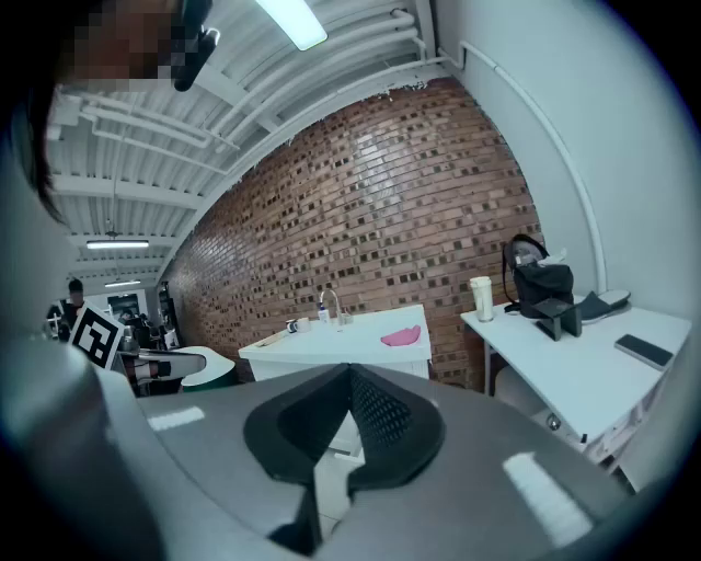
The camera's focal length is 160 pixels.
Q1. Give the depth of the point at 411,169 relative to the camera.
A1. The depth of the point at 411,169 is 89.5 cm.

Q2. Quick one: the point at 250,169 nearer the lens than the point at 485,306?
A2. no

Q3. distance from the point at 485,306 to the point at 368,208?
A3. The vector from the point at 485,306 to the point at 368,208 has a length of 84.7 cm.

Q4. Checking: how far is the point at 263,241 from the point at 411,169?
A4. Taking depth into account, the point at 263,241 and the point at 411,169 are 128.9 cm apart.

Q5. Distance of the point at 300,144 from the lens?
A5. From the look of it, the point at 300,144 is 116.4 cm from the camera.

